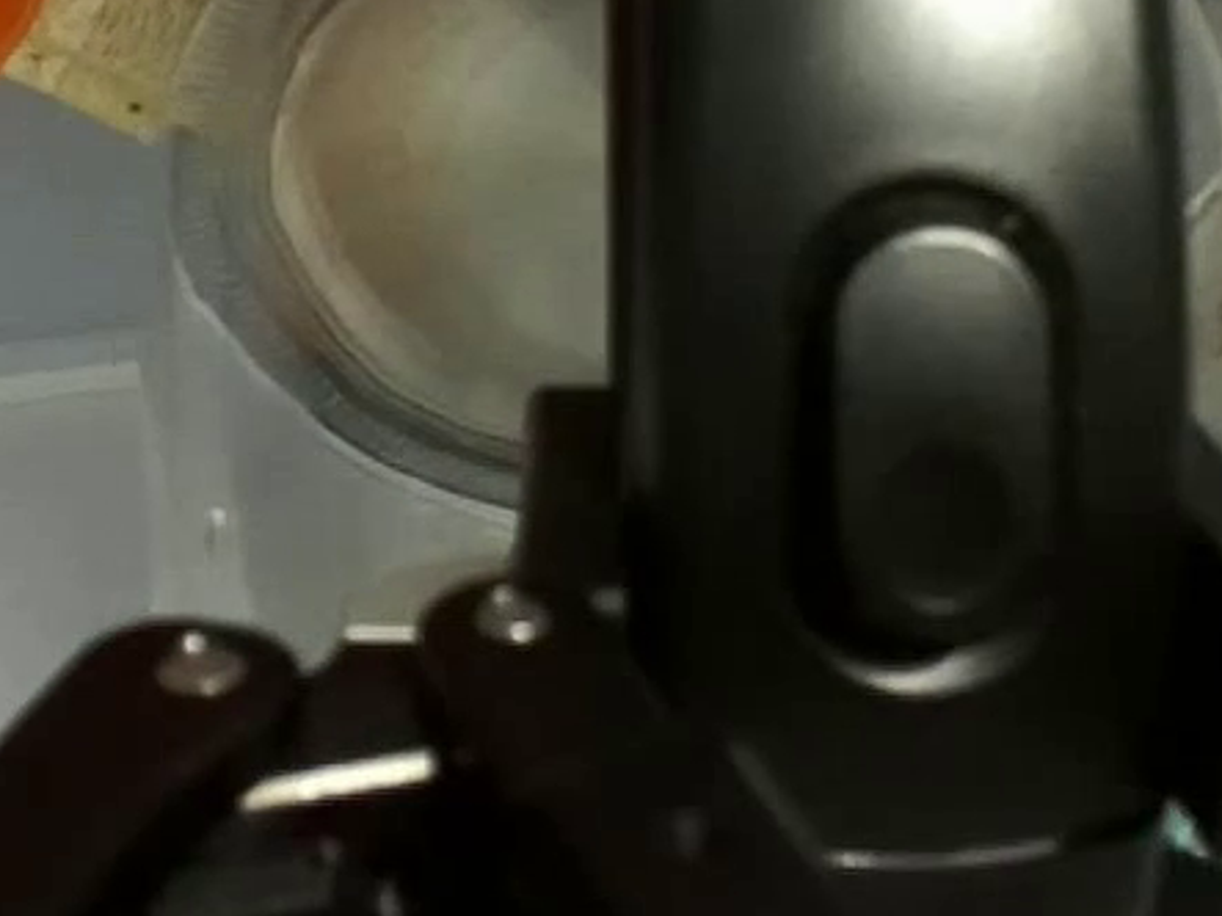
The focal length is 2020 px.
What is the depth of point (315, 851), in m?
0.12
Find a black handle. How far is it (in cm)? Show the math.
Pixel: (903, 404)
Edges: (617, 73), (1165, 54)
Size in the image = √((1165 - 617)² + (73 - 54)²) = 548 px
Real size ≈ 3.7 cm
Distance from the camera = focal length × real size / size in the image = 2020 × 3.7 / 548 = 13.6 cm
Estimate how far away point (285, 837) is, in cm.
11.5
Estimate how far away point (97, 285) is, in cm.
53.6
